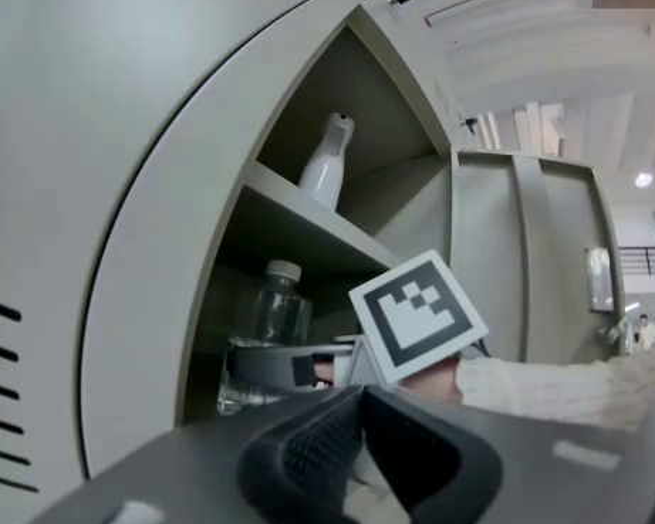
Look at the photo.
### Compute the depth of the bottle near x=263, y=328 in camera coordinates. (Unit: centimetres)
20.8 centimetres.

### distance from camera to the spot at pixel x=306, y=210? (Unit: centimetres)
16.3 centimetres.

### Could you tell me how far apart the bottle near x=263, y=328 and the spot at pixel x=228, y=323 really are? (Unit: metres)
0.280 metres.

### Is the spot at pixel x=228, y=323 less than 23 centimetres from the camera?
No.

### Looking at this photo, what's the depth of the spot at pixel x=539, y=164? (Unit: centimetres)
22.2 centimetres.

